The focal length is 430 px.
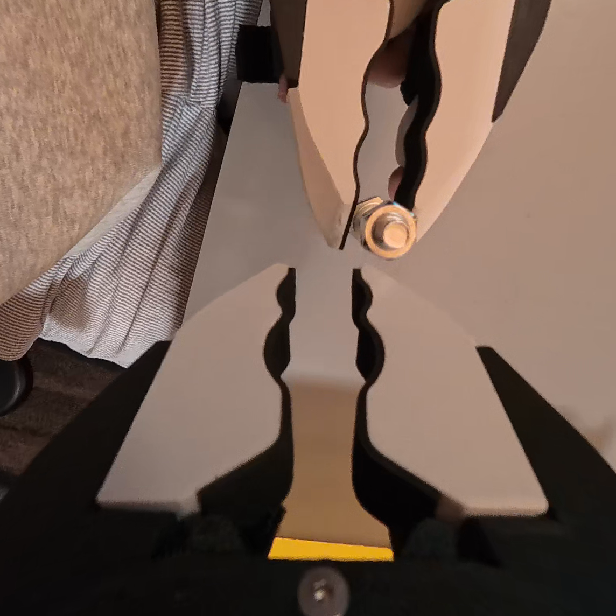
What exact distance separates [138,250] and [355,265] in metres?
0.184

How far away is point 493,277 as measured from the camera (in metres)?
0.301

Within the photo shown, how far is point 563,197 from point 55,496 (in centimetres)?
32.1

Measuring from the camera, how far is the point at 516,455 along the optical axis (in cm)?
7.1

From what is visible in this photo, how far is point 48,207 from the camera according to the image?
0.218 meters

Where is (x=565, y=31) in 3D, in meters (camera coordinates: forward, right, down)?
(0.253, 0.158, -0.169)

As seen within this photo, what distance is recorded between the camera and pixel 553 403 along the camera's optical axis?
1.096ft

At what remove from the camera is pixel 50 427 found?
1.172 metres

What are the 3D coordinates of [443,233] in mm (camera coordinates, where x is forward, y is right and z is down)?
(291, 94, -52)

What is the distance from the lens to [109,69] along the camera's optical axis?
24.1 centimetres

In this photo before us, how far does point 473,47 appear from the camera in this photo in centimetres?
14.1

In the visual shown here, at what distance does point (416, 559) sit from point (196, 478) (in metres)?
0.034

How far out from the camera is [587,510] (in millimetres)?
63

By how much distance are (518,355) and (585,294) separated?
6.4 cm

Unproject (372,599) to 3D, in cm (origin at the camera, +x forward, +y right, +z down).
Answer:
(5.1, 0.8, 3.4)

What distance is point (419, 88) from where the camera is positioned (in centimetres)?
15.6
